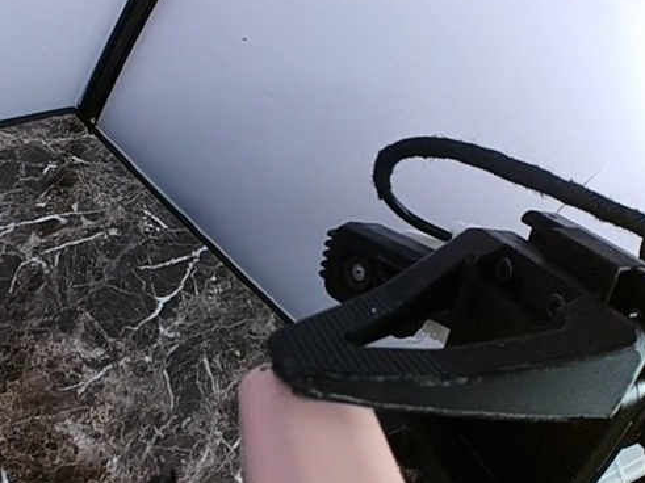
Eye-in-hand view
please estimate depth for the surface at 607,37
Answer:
40.3 cm
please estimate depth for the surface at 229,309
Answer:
52.9 cm
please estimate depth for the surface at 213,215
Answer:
64.8 cm
